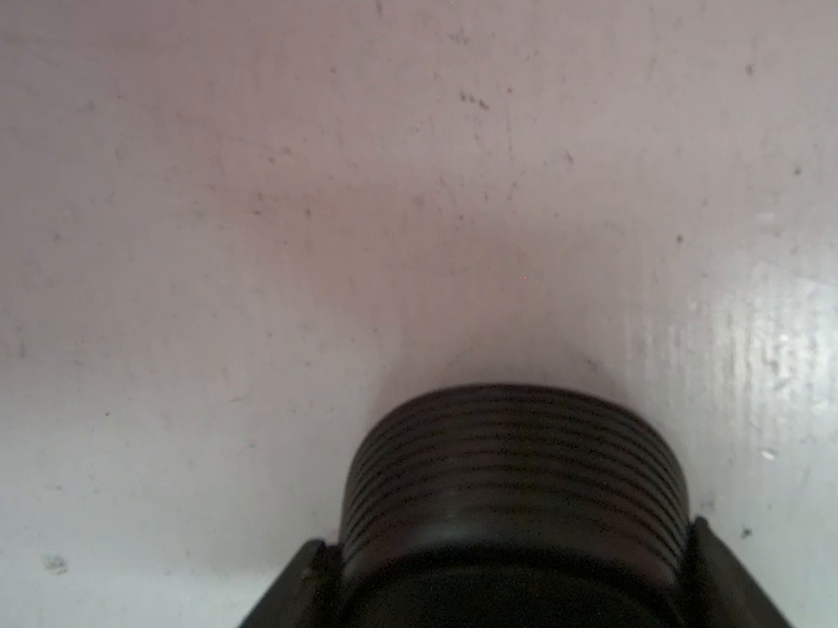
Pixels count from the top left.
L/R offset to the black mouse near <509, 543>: Right by 0.001 m.
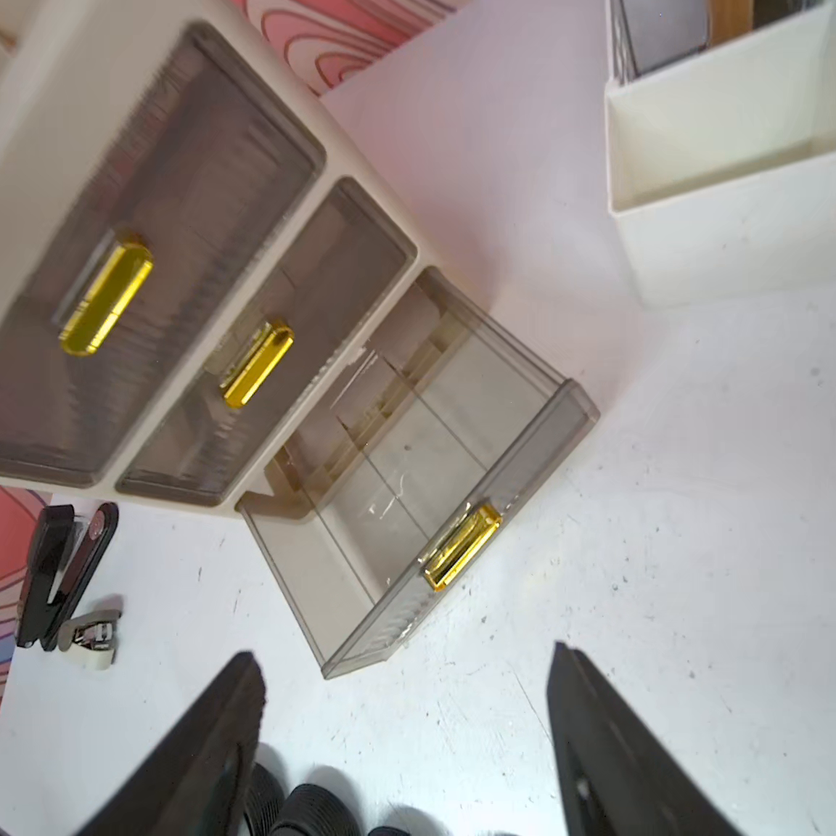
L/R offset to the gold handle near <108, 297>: Left by 0.122 m.
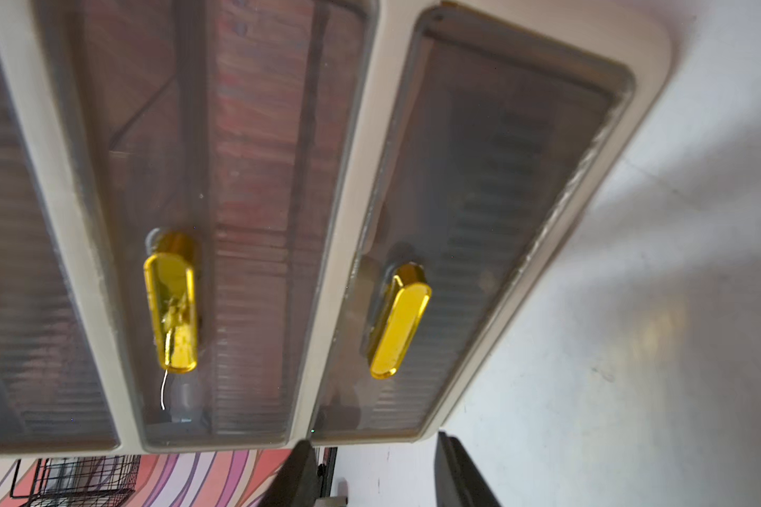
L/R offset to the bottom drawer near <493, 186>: Right by 0.037 m.
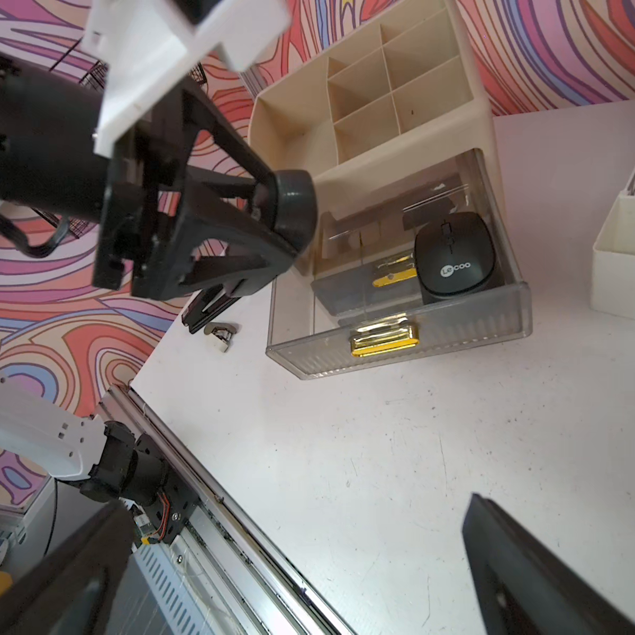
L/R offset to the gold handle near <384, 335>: Right by 0.059 m.
